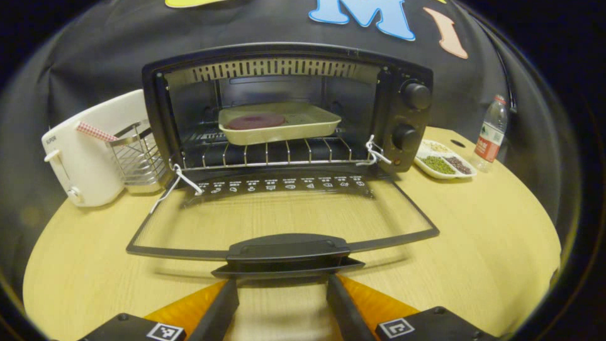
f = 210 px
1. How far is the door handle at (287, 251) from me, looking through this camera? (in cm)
13.0 centimetres
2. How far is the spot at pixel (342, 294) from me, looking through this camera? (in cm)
10.4 centimetres
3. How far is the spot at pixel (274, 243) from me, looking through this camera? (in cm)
14.1 centimetres
